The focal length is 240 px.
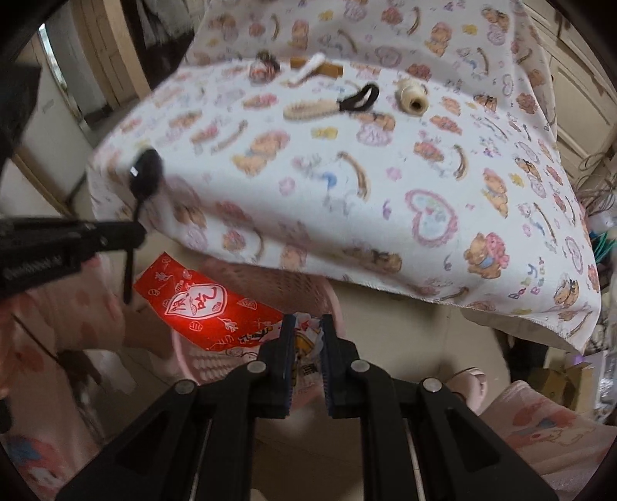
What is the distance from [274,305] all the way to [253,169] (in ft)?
1.37

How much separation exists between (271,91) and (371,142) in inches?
4.61

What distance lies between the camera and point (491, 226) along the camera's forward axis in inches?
4.35

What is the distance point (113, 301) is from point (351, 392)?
409 millimetres

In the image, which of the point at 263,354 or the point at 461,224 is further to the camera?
the point at 461,224

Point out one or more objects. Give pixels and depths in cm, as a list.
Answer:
- red wrapper [200,305]: 15.9 cm
- pink basket [216,366]: 34.3 cm
- spoon [144,174]: 12.4 cm

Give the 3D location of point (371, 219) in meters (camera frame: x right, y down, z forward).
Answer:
(0.034, -0.021, 0.118)

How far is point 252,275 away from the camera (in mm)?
402

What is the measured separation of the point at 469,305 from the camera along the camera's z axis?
0.14m

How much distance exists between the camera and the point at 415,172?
5.03 inches

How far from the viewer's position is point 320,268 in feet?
0.64

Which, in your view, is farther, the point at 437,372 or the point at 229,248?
the point at 437,372

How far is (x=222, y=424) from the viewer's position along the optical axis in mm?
48

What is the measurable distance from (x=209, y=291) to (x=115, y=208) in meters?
0.22

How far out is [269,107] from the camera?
165 millimetres

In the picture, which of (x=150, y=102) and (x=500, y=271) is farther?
(x=150, y=102)

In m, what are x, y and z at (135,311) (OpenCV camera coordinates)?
(-0.396, 0.119, 0.434)

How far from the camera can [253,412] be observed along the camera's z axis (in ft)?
0.20
